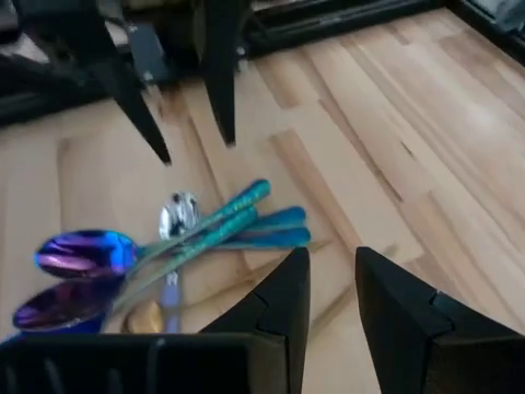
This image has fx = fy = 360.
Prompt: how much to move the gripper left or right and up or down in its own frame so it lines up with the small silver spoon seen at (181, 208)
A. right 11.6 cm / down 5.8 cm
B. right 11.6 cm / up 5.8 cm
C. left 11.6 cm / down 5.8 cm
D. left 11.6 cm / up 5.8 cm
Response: C

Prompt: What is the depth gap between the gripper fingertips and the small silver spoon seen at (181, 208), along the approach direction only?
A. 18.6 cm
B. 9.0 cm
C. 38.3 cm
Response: A

